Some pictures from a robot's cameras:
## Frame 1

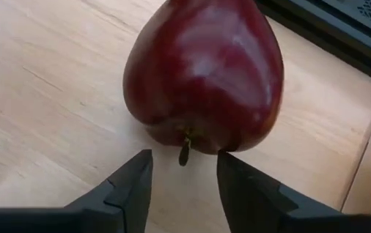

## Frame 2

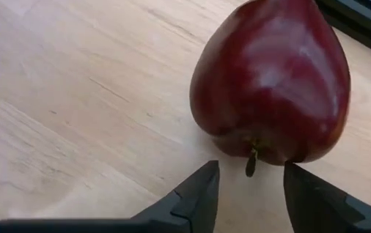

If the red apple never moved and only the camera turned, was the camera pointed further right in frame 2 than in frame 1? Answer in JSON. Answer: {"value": "no"}
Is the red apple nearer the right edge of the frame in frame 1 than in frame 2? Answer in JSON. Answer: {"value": "no"}
